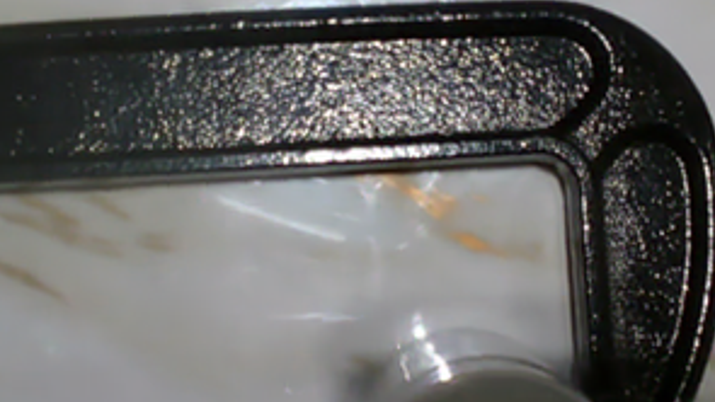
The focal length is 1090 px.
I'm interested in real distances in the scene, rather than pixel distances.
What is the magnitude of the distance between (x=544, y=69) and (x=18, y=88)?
0.148 m

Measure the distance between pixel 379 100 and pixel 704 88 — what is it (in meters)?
0.095

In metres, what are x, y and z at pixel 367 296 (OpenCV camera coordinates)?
(0.003, 0.028, 0.320)

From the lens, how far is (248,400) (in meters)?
0.319

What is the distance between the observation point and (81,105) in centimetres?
30.8

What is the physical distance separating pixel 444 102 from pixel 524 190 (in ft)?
0.120

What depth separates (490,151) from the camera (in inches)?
12.04

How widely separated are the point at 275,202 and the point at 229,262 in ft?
0.073

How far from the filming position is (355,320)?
0.320 metres

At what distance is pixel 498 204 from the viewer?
0.321 meters

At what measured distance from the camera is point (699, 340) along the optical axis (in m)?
0.305

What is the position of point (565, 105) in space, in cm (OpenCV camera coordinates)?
(5.8, -2.7, 30.8)

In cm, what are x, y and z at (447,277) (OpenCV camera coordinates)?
(2.6, 2.2, 32.1)

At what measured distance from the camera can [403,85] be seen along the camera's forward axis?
30.8 cm

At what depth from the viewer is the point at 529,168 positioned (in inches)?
12.62

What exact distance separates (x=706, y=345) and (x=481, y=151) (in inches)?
3.23

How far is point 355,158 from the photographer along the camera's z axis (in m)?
0.307

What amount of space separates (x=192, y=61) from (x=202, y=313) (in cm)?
7.3
